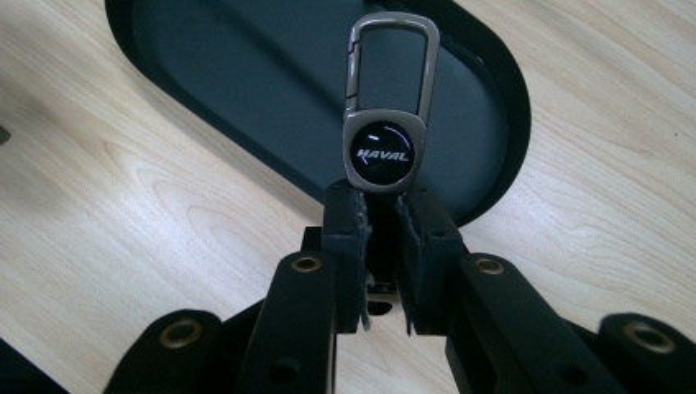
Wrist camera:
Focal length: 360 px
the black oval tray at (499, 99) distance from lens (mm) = 251
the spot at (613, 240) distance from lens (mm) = 246
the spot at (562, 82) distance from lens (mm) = 257
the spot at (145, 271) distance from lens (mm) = 238
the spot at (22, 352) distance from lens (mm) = 231
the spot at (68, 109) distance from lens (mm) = 249
